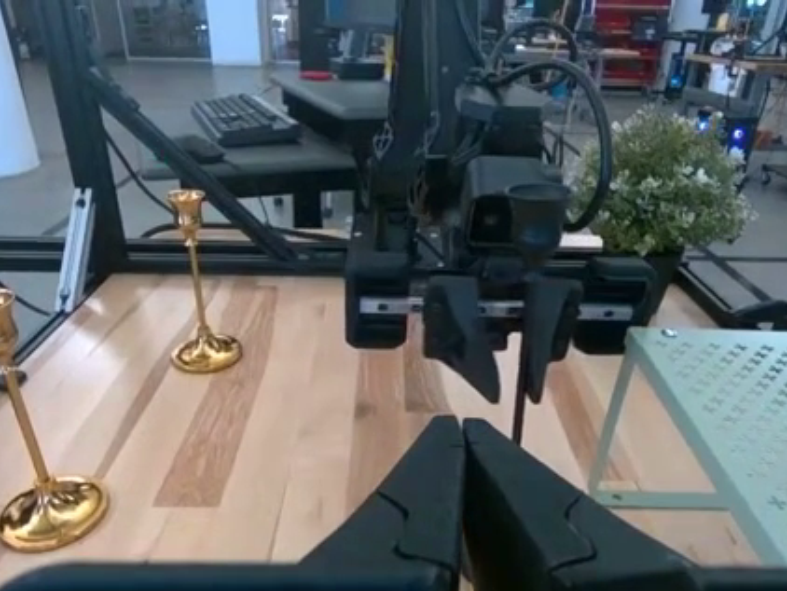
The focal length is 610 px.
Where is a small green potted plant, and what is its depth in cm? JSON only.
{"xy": [674, 207], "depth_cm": 57.5}
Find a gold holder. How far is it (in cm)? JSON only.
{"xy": [53, 513], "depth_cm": 38.8}
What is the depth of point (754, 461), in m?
0.259
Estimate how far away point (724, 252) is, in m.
3.094
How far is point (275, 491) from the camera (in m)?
0.423
